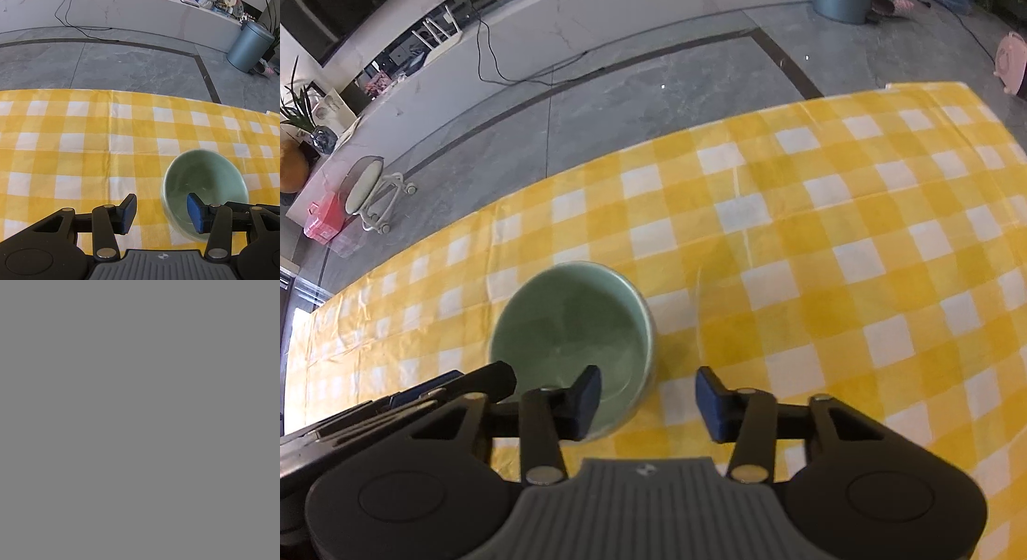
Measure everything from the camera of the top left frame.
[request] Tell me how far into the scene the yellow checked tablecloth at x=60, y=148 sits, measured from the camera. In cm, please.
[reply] That's 22.0 cm.
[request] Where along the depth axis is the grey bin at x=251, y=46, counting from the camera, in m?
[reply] I'd estimate 1.114 m.
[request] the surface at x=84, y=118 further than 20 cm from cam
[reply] Yes.
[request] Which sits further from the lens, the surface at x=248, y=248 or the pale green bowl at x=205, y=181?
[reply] The pale green bowl at x=205, y=181 is the farther one.
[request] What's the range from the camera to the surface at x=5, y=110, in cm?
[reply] I'd say 23.1 cm.
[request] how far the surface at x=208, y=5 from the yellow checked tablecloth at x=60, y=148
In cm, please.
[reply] It's about 151.1 cm.
